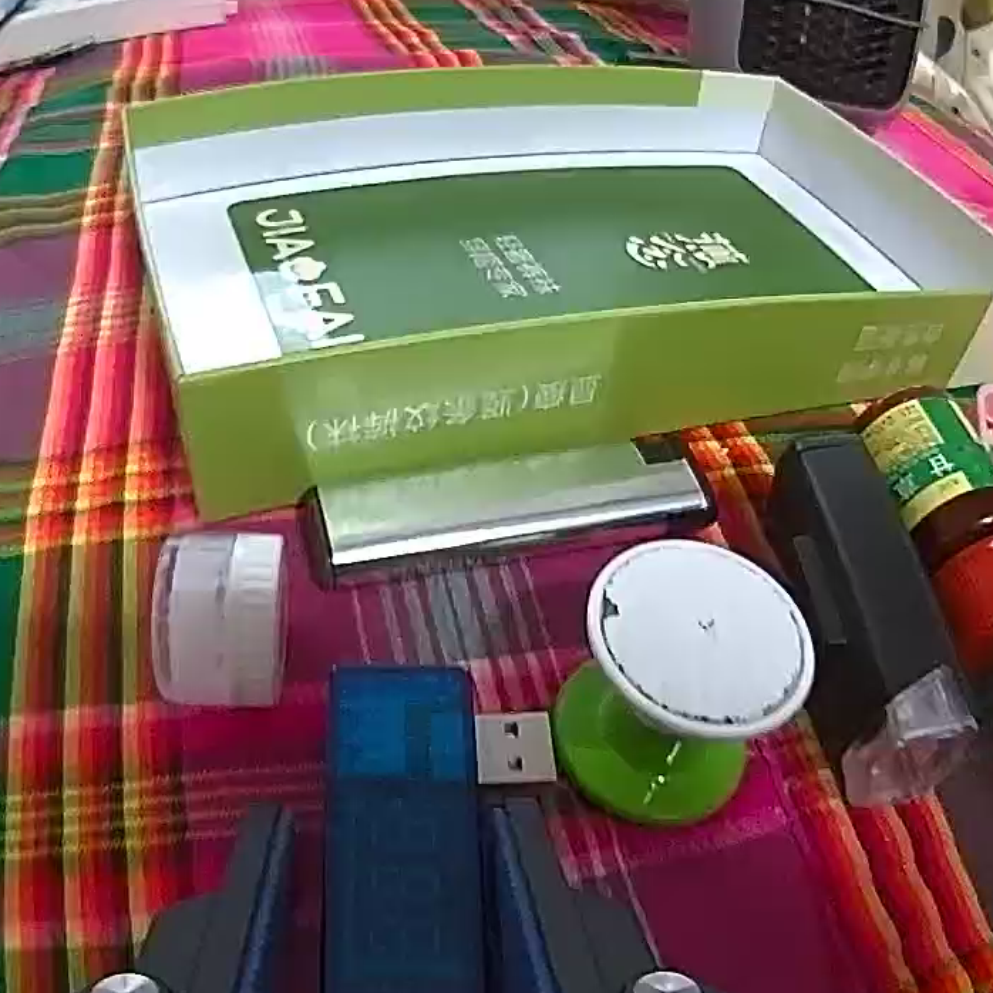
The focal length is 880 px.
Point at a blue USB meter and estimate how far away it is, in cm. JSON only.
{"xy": [404, 895], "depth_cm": 10.8}
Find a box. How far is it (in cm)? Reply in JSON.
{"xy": [397, 273], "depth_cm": 21.9}
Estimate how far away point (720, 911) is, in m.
0.122
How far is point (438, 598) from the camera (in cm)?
15.8
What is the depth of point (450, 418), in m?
0.162
